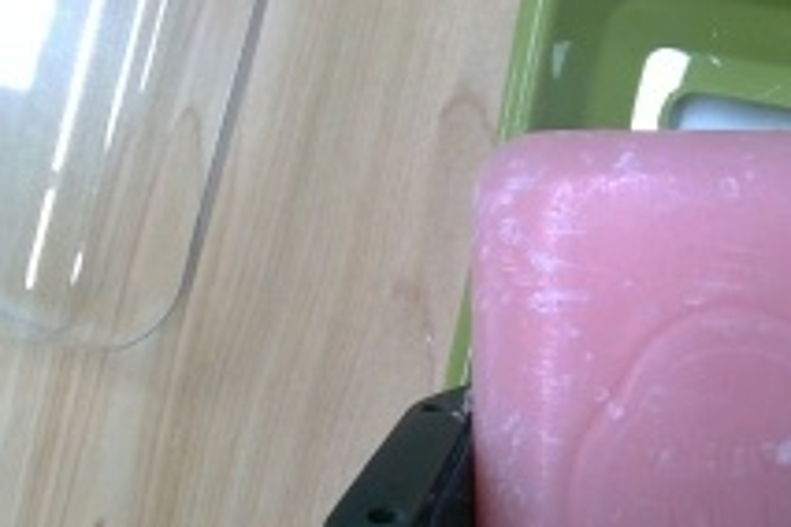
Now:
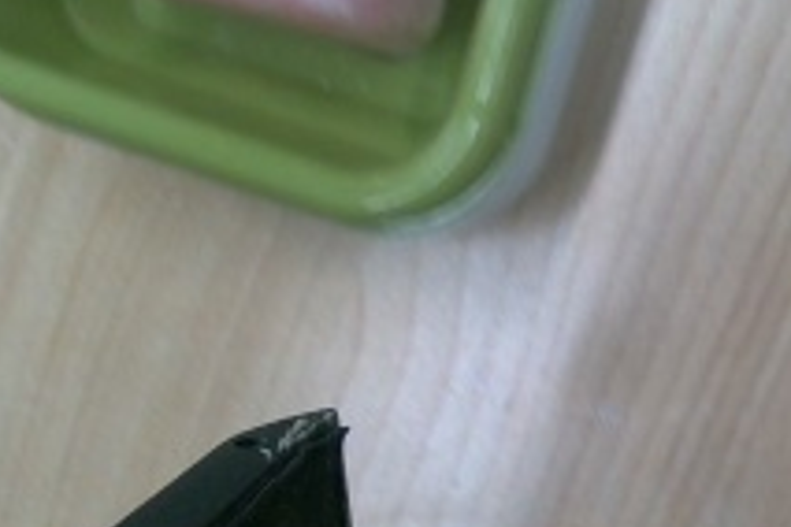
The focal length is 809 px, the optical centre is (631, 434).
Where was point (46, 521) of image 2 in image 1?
out of view
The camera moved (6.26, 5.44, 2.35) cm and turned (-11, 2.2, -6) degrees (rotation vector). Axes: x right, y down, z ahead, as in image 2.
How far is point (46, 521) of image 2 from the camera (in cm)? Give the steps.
Match in image 1: out of view, so can't triangulate
Depth ≈ 17.1 cm
